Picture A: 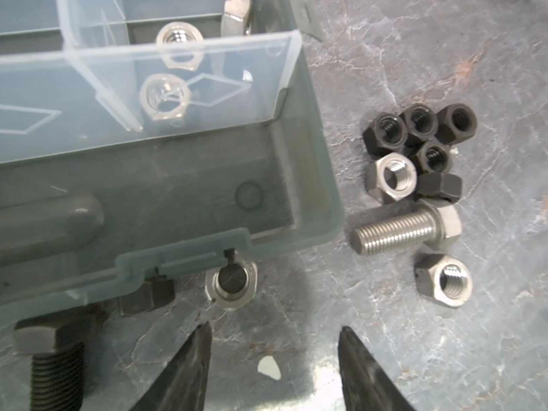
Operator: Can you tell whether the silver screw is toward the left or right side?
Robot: right
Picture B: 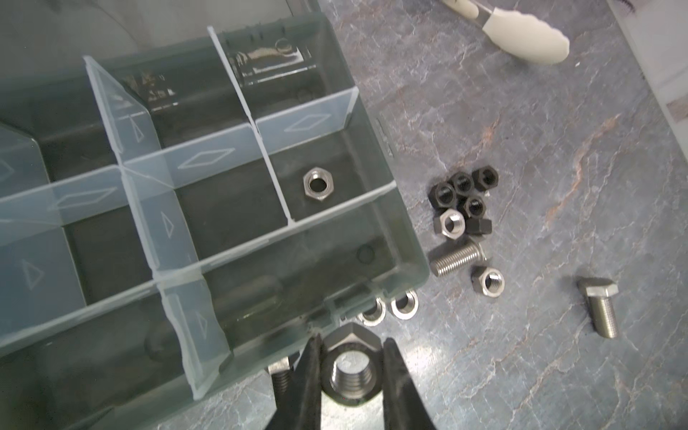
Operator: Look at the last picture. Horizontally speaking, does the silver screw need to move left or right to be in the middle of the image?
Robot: left
